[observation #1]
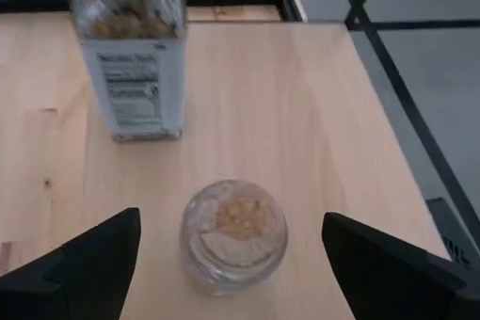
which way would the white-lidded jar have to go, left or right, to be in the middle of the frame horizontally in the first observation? right
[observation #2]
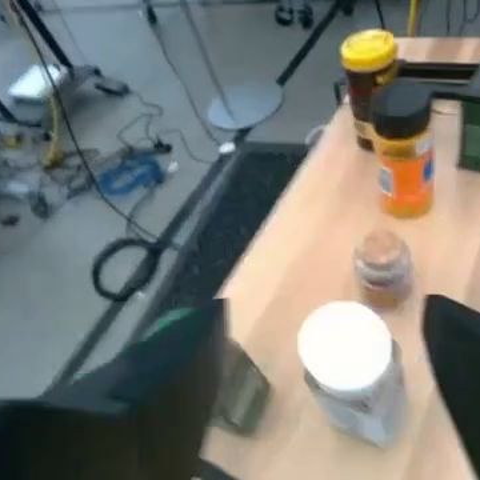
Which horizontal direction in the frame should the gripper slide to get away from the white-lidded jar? left
